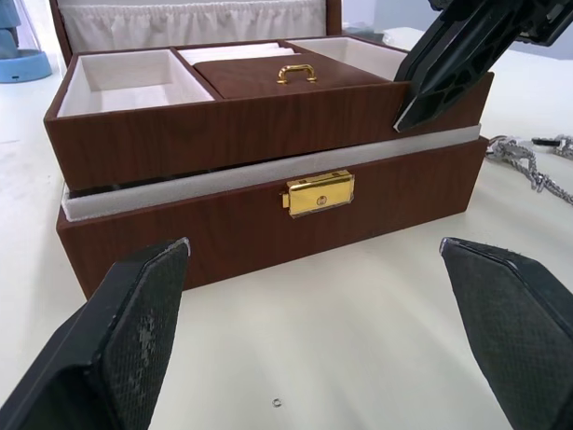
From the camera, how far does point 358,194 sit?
0.620ft

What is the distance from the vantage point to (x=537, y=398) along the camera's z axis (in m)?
0.07

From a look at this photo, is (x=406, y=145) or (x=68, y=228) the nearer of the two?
(x=68, y=228)

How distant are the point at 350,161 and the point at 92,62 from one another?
212 mm

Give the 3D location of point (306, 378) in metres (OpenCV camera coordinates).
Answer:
(0.008, 0.063, 0.141)

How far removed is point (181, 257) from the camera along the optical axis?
0.10 meters

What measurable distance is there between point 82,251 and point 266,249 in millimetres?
83

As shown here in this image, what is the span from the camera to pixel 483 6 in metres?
0.16

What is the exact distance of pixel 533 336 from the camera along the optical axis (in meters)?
0.07

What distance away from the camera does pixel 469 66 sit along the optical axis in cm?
16.5

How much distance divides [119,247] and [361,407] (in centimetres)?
11.5

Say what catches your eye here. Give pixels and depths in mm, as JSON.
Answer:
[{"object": "tray", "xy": [229, 131], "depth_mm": 151}]

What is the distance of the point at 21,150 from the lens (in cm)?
32.5

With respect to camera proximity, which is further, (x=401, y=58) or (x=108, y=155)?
(x=401, y=58)

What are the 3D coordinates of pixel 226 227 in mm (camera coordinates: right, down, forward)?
(-27, 6, 169)

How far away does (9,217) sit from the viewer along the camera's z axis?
0.24m

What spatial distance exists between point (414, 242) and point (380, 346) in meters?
0.08

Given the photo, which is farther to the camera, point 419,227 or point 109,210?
point 419,227
